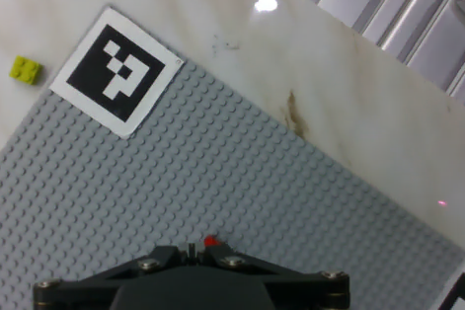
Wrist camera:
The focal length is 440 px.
Query: Is this statement false or true: the black-and-white corner marker near 120,67 is not to the right of the green block near 26,68?
1) true
2) false
Result: 2
Query: Which way would a fan aimed from the green block near 26,68 at the black-and-white corner marker near 120,67 push the air, left or right as seen by the camera?
1) left
2) right
Result: 2
